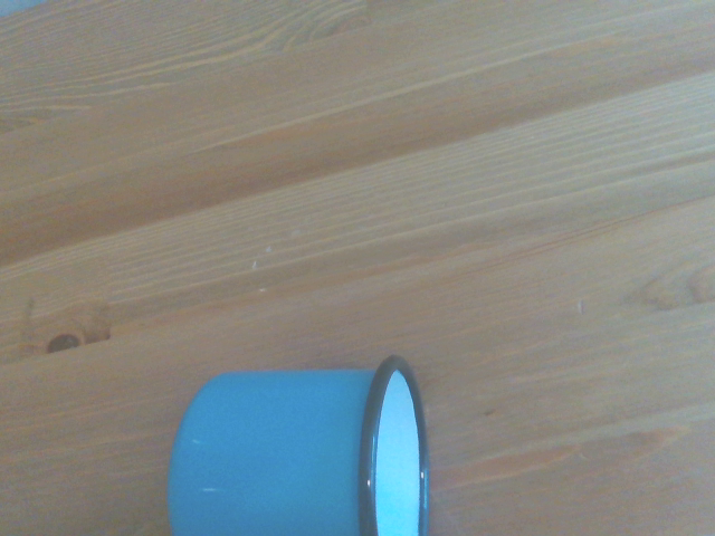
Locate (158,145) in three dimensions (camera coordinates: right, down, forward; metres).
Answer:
(-0.109, -0.073, 0.379)

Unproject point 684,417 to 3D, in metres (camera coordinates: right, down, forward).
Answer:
(0.138, 0.059, 0.285)

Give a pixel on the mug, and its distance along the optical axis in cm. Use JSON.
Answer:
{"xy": [275, 452], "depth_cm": 23.9}

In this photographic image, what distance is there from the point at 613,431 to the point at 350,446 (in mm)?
126

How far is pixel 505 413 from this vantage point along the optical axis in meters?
0.300

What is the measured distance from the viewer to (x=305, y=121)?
0.363 meters

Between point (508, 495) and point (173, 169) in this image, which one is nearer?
point (508, 495)

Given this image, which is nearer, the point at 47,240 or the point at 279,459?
the point at 279,459

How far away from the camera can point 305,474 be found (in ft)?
0.763

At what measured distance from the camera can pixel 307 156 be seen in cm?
35.7

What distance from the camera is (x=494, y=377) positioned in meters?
0.306

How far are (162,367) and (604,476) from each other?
0.212 meters

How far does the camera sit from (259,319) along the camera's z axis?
337 mm

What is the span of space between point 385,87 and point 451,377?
0.157 metres

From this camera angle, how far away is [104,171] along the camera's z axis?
1.251 ft

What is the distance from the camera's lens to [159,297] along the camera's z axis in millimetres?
352

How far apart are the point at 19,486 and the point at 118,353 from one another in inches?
3.17
